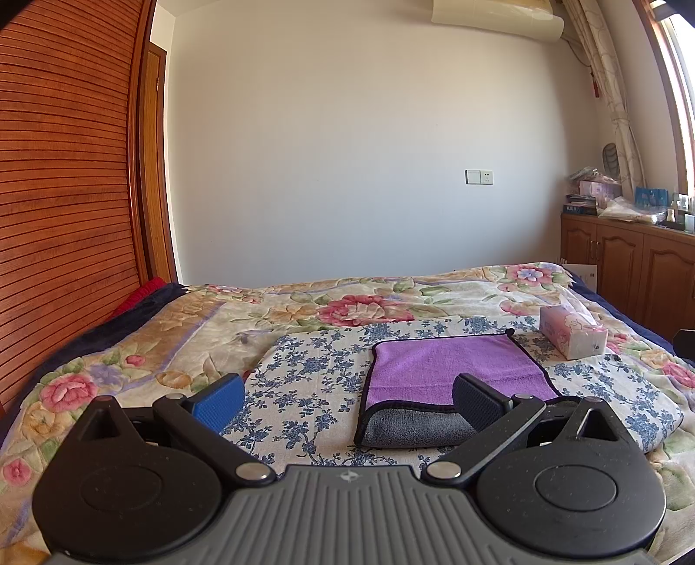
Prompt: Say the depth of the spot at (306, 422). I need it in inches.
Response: It's about 15.7 in away.

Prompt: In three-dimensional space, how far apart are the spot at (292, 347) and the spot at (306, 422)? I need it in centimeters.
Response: Looks like 26.1 cm.

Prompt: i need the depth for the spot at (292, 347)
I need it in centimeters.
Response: Roughly 64.5 cm.

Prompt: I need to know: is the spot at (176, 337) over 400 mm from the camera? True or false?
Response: true

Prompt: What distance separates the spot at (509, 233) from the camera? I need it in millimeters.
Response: It's about 1759 mm away.

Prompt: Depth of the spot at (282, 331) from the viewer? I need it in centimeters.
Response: About 76.3 cm from the camera.

